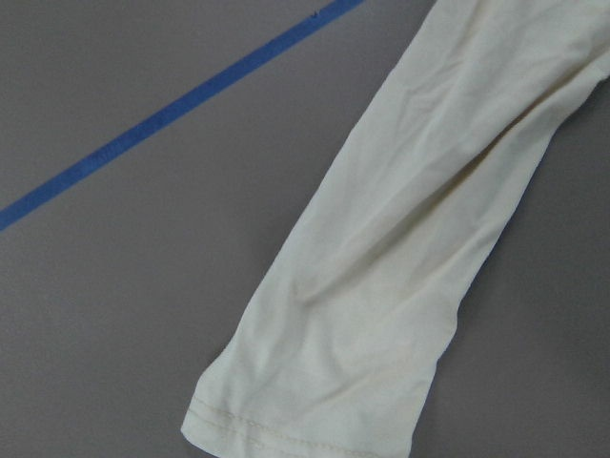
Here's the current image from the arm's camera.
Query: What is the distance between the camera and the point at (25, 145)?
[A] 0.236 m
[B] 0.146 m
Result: A
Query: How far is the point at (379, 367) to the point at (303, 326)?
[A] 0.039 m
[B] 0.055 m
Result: A
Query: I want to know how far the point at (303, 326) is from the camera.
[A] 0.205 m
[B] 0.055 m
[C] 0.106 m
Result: A
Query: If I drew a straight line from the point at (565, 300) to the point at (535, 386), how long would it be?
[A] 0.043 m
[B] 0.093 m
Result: A
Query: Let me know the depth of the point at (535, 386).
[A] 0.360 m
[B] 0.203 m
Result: B
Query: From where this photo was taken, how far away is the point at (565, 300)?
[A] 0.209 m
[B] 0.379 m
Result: A
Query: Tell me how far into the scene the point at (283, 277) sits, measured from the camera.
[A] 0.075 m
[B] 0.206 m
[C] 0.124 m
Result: B
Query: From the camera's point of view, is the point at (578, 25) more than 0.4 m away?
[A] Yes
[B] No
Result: B
